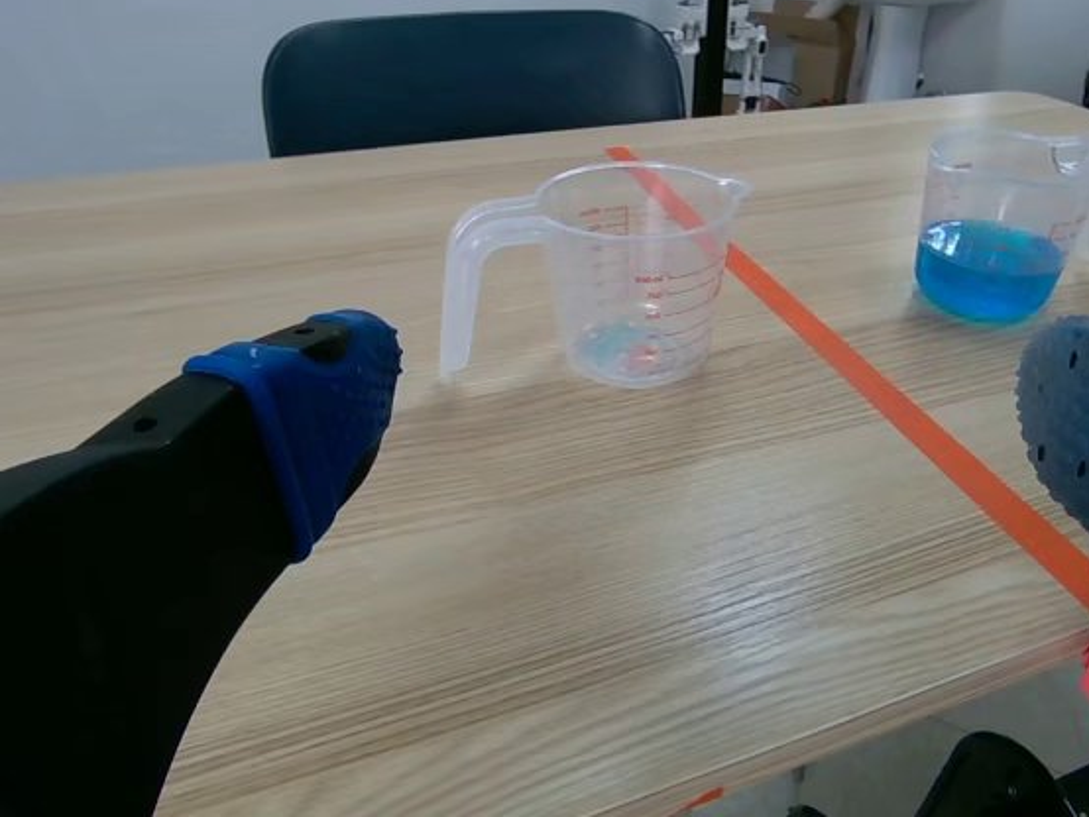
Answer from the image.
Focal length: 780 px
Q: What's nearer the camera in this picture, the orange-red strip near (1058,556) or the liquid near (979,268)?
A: It looks like the orange-red strip is nearer.
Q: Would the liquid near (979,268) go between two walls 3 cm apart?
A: no
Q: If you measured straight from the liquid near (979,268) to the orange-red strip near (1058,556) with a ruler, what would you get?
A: They're about 17.9 cm apart.
